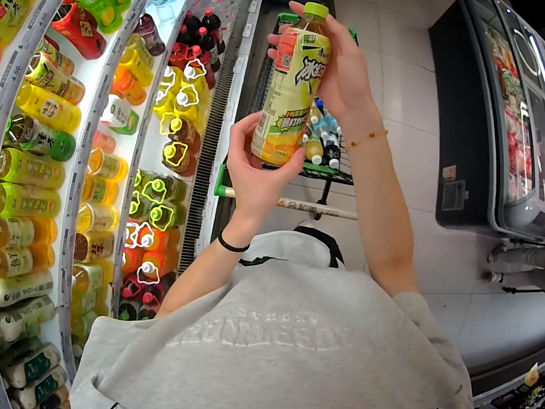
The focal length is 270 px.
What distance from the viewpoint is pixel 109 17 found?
43.7 cm

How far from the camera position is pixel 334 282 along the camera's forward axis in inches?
16.79

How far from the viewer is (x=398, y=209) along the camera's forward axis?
36.6 cm

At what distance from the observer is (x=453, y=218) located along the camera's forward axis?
1624 millimetres

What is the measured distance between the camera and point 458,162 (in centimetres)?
174.1

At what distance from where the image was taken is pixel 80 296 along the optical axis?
61.0 centimetres

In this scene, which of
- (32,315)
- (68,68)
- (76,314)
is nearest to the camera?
(32,315)

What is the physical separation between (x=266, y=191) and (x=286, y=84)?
138 millimetres

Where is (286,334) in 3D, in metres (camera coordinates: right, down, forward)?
(0.019, 0.149, 0.285)

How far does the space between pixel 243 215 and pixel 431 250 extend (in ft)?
6.341

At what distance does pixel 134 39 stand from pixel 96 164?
0.406m

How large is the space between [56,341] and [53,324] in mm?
48

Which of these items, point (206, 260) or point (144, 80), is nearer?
point (206, 260)

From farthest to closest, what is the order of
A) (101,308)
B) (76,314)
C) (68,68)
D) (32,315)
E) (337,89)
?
1. (101,308)
2. (76,314)
3. (68,68)
4. (32,315)
5. (337,89)

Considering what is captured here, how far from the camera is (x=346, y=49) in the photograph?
27.1cm

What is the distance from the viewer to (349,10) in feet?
6.433

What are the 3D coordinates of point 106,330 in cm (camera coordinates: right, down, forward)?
(-22.3, 17.8, 29.2)

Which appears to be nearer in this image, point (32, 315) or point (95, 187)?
point (32, 315)

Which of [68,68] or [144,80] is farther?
[144,80]

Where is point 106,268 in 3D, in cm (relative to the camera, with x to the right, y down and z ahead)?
(-52.4, 21.1, 72.6)

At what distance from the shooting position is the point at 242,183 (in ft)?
1.182

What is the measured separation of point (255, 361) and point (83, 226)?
614 millimetres

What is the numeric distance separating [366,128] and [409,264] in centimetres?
22.3
